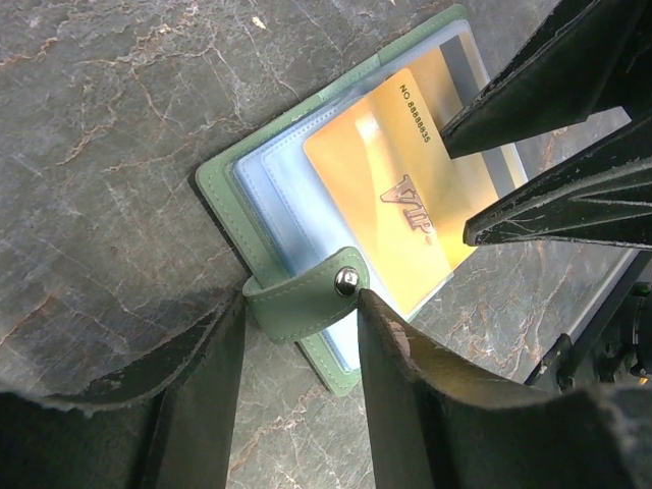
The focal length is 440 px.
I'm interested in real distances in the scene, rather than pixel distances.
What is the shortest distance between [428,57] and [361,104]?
46 mm

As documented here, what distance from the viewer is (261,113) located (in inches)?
6.23

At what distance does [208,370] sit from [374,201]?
0.104 meters

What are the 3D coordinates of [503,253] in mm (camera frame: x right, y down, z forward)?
(98, 5, 248)

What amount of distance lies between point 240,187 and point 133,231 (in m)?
0.036

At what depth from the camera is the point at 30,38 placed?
0.378 feet

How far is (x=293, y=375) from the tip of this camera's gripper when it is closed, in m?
0.035

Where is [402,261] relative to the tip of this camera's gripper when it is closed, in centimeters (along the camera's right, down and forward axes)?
(4.1, -1.2, 3.5)

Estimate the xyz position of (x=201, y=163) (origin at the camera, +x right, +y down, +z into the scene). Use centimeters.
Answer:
(-4.2, -2.7, 14.5)

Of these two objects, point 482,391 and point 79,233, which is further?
point 79,233

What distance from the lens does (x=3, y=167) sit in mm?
112

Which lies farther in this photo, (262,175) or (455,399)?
(262,175)

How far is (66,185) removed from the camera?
0.396 feet

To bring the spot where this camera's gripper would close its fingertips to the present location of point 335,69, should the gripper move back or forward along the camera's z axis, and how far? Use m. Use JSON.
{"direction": "forward", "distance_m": 0.029}

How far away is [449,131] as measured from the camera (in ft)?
0.596

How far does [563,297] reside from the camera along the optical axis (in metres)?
0.288

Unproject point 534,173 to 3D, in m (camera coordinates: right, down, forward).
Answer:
(0.124, -0.042, 0.268)

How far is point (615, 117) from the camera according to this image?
33.3 centimetres

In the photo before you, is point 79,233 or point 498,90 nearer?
point 79,233

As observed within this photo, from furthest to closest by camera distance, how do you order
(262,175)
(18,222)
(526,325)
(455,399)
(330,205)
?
(526,325) → (330,205) → (262,175) → (18,222) → (455,399)

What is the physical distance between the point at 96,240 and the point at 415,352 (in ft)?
0.311

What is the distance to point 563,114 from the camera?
179 millimetres

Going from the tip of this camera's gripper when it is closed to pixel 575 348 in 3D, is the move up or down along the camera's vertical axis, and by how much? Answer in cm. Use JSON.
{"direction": "down", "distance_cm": 4.9}

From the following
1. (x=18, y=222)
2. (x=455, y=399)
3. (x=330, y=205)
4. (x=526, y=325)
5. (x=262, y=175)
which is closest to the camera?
(x=455, y=399)

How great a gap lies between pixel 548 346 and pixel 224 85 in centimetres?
24.4

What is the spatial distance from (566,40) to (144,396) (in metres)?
0.165

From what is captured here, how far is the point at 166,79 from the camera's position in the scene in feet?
0.451
